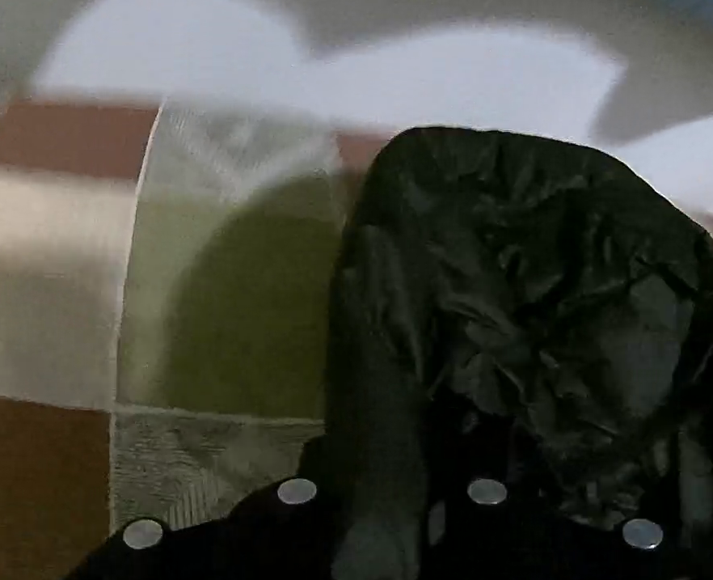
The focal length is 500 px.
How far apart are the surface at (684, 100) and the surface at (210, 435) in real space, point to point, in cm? roughly 49.7 cm
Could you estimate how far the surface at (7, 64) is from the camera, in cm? roughly 24.7 cm
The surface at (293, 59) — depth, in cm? roughly 30.4 cm
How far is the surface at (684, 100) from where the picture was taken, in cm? roughly 38.9 cm
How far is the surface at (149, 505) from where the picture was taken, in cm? roughly 13.5 cm
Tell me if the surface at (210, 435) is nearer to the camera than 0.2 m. yes
